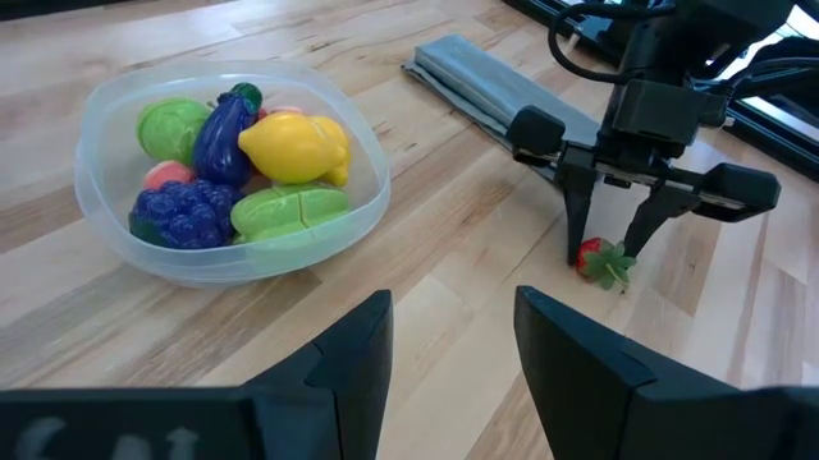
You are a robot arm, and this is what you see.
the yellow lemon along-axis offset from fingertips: 0.155 metres
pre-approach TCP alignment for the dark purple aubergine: 0.125 metres left; 0.026 metres up
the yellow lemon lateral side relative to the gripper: left
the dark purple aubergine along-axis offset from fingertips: 0.155 metres
